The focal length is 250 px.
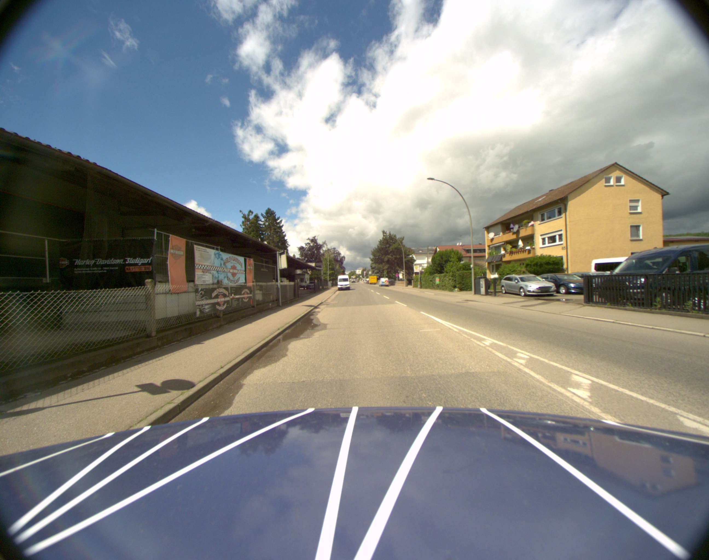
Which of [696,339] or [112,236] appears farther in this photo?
[112,236]

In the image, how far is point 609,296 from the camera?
10.2 metres

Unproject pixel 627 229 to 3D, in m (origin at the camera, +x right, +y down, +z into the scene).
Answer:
(27.44, -5.41, 25.20)

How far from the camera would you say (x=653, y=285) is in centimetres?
890

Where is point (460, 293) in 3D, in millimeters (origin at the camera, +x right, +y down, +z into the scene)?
(9948, 993, 23767)

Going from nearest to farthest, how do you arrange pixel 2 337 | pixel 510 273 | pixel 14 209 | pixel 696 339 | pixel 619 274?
pixel 696 339, pixel 2 337, pixel 14 209, pixel 619 274, pixel 510 273

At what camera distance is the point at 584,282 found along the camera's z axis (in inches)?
432

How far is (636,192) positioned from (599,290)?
2524cm

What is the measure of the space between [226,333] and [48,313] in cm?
572

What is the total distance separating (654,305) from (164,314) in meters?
16.1

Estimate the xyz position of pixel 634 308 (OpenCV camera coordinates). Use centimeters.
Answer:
(1042, 95, 930)

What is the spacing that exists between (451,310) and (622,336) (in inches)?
248

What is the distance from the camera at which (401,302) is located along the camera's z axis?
1753 centimetres

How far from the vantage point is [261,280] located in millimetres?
26531

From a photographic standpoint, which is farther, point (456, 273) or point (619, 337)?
point (456, 273)

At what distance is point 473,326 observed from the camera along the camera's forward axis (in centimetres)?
843

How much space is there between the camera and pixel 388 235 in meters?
57.9

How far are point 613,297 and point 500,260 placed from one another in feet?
90.5

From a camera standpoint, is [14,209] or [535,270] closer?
[14,209]

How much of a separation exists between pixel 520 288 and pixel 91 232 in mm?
22823

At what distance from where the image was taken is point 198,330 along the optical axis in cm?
709

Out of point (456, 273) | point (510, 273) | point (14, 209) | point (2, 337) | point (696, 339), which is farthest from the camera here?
point (510, 273)

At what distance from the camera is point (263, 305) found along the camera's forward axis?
1487 cm
